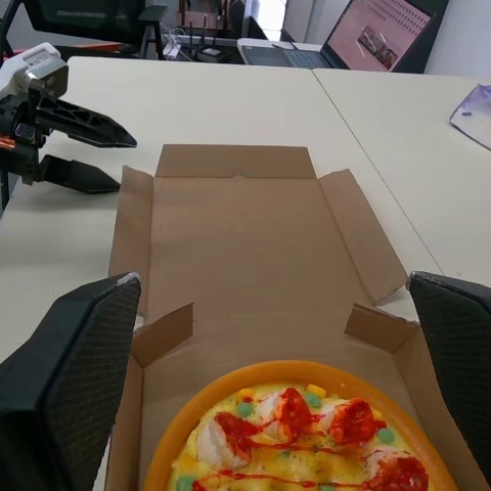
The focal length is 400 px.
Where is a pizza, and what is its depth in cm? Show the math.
Position in the image: (271, 437)
Opposite edges: (188, 437), (401, 437)
Span in the image = 401 - 188 = 213 px
Actual span ≈ 11.9 cm
Distance = focal length × actual span / span in the image = 400 × 11.9 / 213 = 22.3 cm
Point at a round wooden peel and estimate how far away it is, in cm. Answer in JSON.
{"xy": [335, 381], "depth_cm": 24.2}
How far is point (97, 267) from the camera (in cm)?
30.6
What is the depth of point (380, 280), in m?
0.329
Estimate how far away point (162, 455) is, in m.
0.208
